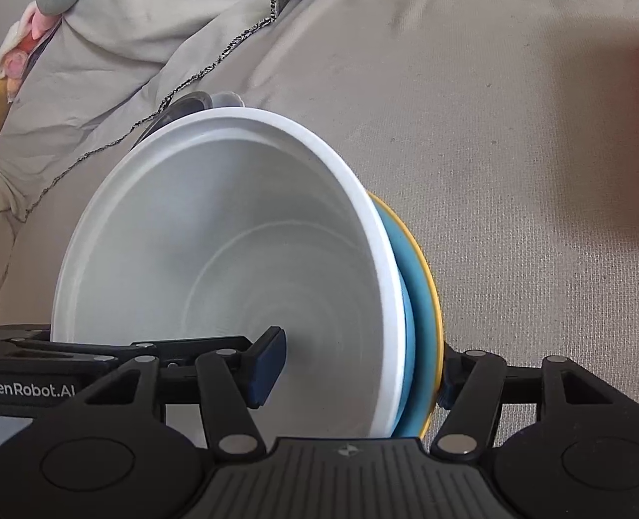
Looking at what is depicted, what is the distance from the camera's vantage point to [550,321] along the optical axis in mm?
137

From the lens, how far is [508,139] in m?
0.175

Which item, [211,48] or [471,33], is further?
[211,48]

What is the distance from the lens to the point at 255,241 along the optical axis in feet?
0.492

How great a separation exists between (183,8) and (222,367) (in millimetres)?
623

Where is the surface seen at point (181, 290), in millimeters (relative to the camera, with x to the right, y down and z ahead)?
(-61, 14, 155)

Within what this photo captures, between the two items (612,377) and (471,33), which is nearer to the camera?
(612,377)

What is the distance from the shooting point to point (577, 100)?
0.156 metres

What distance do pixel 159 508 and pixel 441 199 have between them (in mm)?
184

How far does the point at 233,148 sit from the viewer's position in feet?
0.387

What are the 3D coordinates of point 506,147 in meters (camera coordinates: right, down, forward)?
(0.100, -0.060, 0.175)

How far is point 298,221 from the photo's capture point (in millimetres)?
138

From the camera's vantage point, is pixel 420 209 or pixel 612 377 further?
pixel 420 209

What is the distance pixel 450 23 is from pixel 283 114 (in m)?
0.158

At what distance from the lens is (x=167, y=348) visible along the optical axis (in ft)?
0.393

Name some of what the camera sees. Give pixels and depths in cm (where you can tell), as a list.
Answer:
- blue plate [417,289]
- white bowl [224,270]: 15.6 cm

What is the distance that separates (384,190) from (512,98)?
0.317ft

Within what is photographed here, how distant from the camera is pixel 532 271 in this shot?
5.85 inches
